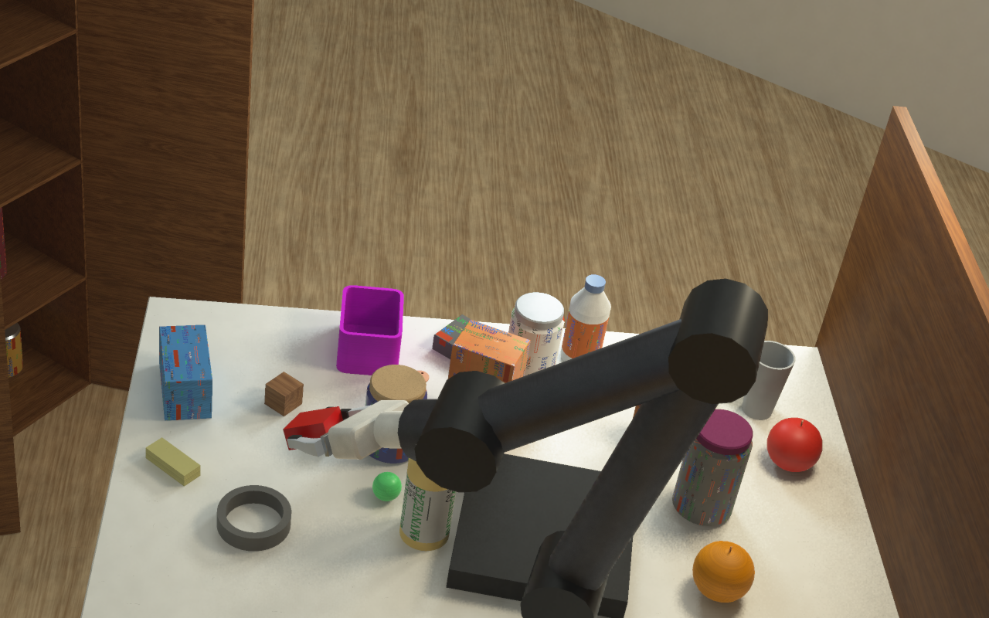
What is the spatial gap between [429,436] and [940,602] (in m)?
0.76

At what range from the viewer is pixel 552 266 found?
3.95 metres

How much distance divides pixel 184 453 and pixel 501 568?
1.530ft

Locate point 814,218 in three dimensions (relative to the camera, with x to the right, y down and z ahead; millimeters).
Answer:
(852, -241, 4272)

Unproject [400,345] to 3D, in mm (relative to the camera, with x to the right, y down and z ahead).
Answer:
(-139, 54, 2372)

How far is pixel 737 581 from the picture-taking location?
6.815 ft

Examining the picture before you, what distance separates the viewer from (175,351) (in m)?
2.27

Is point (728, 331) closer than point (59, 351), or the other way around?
point (728, 331)

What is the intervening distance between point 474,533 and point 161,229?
1.27 metres

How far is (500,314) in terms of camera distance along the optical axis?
3779 millimetres

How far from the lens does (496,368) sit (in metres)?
2.22

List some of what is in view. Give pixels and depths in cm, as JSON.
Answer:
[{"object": "jar", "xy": [714, 470], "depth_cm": 215.8}, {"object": "bottle", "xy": [586, 319], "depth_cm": 240.4}]

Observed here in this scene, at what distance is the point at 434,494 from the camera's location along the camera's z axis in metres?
2.06

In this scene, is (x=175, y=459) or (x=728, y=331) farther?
(x=175, y=459)

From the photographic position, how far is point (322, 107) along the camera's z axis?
4.39m

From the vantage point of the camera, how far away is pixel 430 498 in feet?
6.78

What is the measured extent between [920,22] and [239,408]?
9.288 feet

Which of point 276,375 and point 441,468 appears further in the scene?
point 276,375
